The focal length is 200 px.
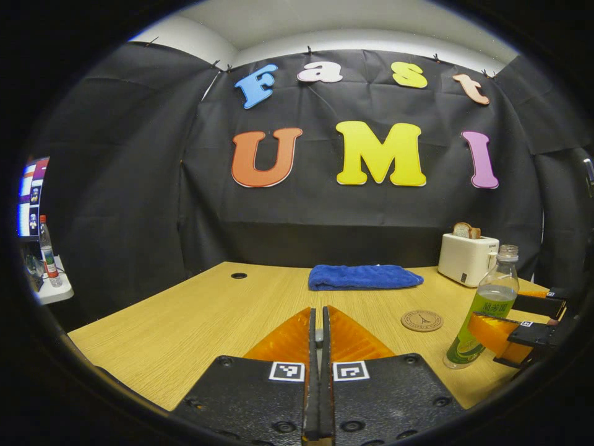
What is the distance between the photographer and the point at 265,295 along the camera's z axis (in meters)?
0.461

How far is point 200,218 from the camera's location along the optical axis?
31.68 inches

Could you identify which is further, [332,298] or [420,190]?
[420,190]

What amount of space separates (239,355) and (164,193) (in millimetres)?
792

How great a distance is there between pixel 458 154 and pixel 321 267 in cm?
72.4

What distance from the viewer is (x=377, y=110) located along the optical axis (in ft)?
2.037

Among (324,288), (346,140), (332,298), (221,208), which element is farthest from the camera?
(221,208)

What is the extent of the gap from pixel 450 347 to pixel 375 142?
717mm

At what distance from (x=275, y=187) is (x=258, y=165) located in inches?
5.15

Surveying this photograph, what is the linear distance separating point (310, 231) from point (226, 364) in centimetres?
61.5

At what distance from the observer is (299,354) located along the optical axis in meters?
0.082

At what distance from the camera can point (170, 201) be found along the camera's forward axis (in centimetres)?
74.6

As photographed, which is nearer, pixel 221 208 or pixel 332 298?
pixel 332 298

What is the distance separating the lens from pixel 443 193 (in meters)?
0.565

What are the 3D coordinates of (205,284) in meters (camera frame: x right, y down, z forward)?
(-0.270, 0.197, 0.507)

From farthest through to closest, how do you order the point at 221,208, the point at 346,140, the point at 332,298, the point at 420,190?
the point at 221,208, the point at 346,140, the point at 420,190, the point at 332,298

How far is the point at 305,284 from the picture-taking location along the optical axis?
537 mm

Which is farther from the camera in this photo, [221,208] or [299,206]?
[221,208]

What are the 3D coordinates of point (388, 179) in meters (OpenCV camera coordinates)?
(0.313, -0.175, 0.618)

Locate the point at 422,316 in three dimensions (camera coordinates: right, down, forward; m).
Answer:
(0.241, 0.209, 0.289)

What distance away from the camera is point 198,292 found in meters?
0.446

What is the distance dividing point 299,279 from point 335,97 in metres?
0.814

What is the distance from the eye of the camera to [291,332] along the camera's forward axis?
10.6cm
